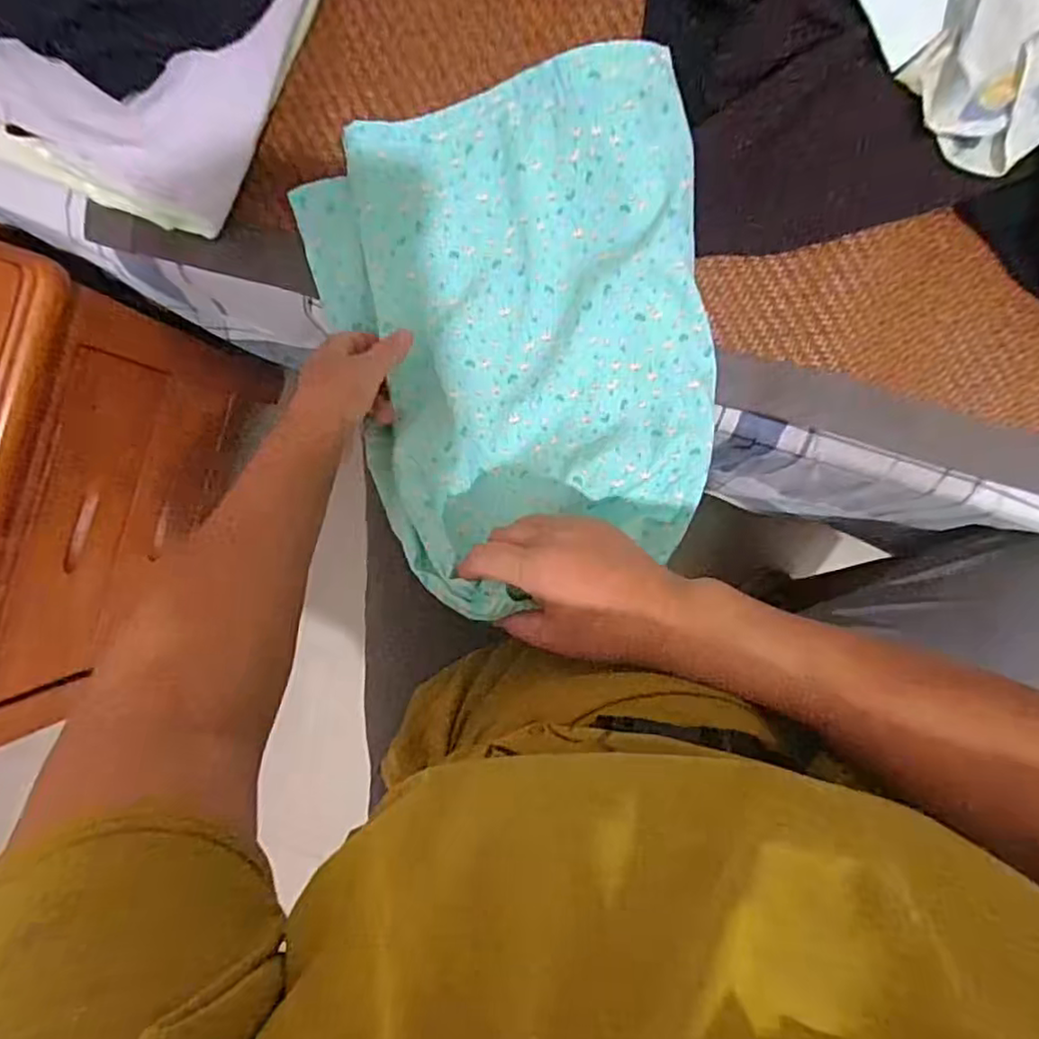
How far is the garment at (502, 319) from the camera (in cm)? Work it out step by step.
Endpoints: (519, 72), (665, 563)
Physical span ≈ 35.2 cm
Span in pixels = sqrt((665 - 519)^2 + (563 - 72)^2) = 512 px
Focal length ≈ 650 px
Distance = focal length * physical span / span in pixels = 650 * 35.2 / 512 = 44.7 cm
